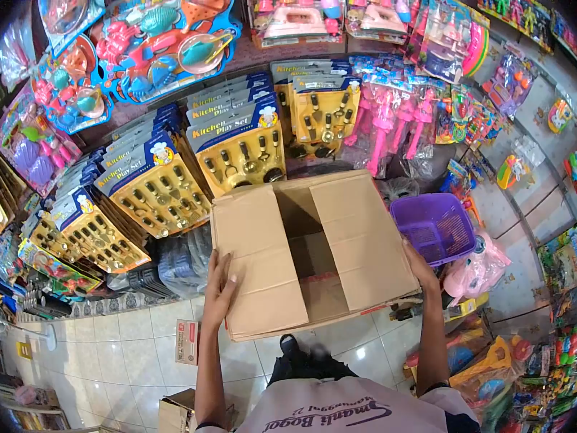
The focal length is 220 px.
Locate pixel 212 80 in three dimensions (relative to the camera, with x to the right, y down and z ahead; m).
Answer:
(-0.274, -0.491, 0.657)

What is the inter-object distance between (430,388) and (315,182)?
0.56m

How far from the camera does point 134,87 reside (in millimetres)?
302

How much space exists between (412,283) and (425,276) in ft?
0.11

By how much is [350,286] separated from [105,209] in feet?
2.67

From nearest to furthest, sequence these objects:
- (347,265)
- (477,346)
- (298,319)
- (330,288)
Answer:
(298,319) < (347,265) < (330,288) < (477,346)

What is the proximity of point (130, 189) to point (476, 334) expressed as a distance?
6.345 feet

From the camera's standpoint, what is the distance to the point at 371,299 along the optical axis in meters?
0.42

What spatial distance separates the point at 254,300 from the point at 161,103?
2.476 ft

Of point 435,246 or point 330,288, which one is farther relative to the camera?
point 435,246

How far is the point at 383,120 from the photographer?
677 millimetres

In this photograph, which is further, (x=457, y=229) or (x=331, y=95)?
(x=457, y=229)

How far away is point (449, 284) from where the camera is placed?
891 mm

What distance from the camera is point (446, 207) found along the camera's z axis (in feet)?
2.69

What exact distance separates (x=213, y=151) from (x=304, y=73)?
0.38 m

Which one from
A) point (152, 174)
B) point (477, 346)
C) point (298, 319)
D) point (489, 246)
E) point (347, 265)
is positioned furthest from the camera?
point (477, 346)

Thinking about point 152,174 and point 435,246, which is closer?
point 152,174

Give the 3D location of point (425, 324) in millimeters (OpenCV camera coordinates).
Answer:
(308, 240, 382)

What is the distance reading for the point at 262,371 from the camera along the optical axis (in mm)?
1150

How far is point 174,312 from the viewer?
1497 millimetres

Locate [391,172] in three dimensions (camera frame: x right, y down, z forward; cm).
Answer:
(72.8, -31.7, 142.9)

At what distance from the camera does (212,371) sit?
343 mm

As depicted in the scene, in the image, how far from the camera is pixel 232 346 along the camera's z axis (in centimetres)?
139.3
